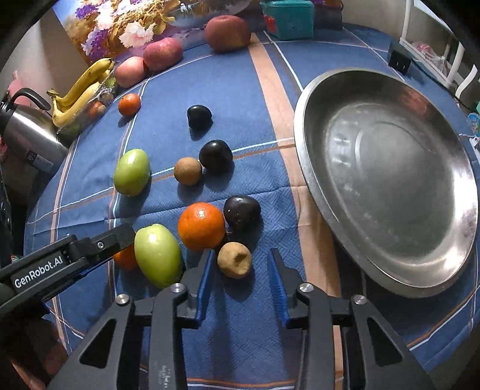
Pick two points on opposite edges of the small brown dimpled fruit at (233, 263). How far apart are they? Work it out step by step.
True size: about 2.6 cm
Endpoints: (231, 278), (238, 242)
Size in pixels = sqrt((238 - 231)^2 + (278 - 242)^2) = 37 px
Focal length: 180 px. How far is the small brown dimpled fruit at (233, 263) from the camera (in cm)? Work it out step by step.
Depth = focal length * true size / size in pixels = 180 * 2.6 / 37 = 12.6 cm
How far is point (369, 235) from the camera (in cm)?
11.8
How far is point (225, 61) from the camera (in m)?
0.218
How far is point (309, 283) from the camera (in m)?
0.078
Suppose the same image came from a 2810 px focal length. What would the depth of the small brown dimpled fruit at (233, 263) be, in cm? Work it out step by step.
Depth = focal length * true size / size in pixels = 2810 * 2.6 / 37 = 197.5 cm
